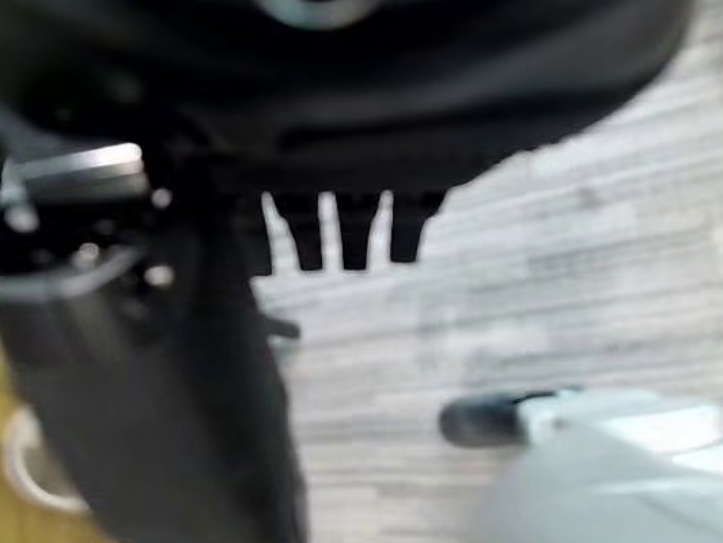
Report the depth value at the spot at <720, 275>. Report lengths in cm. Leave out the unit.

49

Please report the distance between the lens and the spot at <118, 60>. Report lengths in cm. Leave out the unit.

5

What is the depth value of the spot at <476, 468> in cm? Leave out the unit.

55

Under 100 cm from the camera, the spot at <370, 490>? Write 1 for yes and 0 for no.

1

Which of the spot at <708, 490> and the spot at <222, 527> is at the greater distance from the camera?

spot at <708, 490>

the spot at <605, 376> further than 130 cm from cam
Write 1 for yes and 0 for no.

0

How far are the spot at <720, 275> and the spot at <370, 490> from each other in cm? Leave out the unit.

53

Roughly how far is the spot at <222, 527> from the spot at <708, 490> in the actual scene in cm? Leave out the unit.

17

